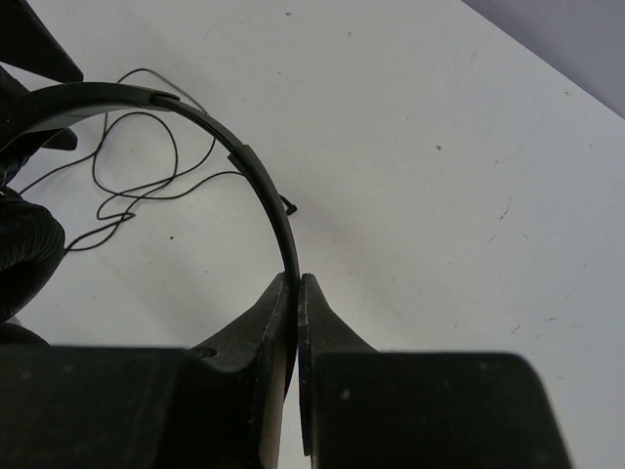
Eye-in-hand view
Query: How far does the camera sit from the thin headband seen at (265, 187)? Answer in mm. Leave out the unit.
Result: 124
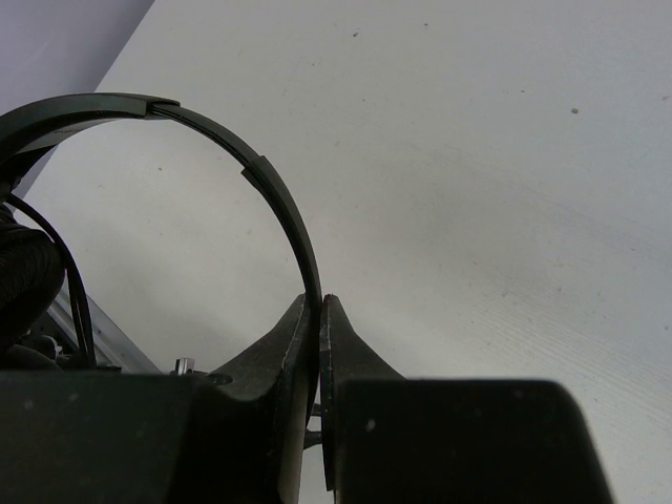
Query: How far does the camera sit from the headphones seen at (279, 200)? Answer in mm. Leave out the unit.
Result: 122
